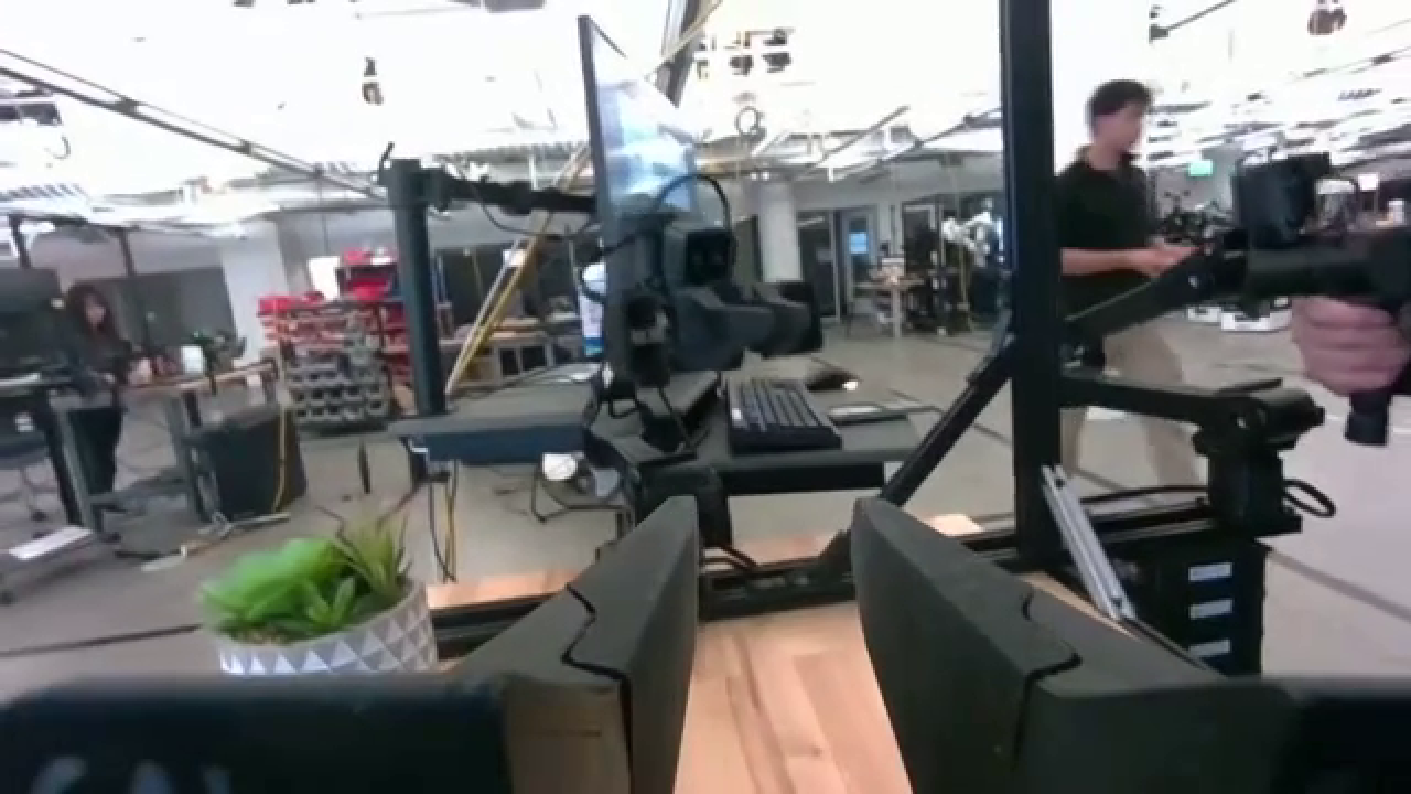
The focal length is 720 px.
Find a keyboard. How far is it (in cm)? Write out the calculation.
Position in the image: (781, 422)
Endpoints: (730, 416), (825, 416)
Apparent span = 825 - 730 = 95 px
Physical span ≈ 14.2 cm
Distance = focal length * physical span / apparent span = 720 * 14.2 / 95 = 107.6 cm
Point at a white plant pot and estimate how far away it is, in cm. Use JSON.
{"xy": [384, 647], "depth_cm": 47.1}
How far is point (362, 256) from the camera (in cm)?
484.0
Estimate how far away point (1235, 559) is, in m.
0.712
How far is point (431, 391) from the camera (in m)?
1.053
